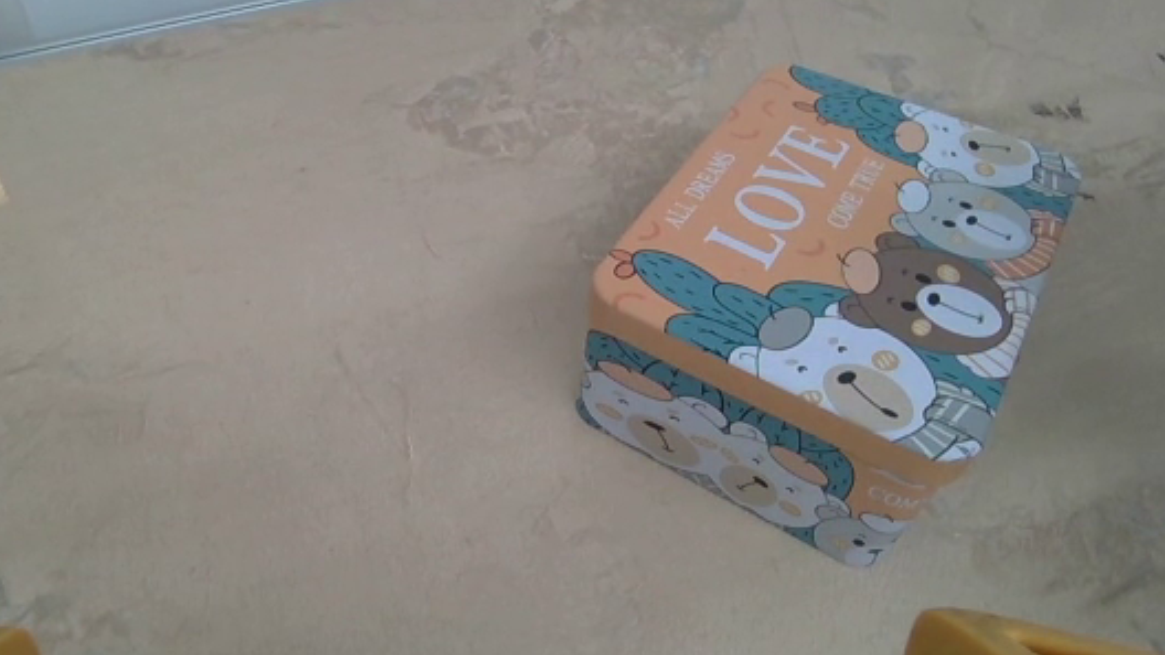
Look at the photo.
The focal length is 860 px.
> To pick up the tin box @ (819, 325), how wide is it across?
Approx. 12.8 cm
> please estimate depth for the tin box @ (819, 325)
Approx. 27.9 cm
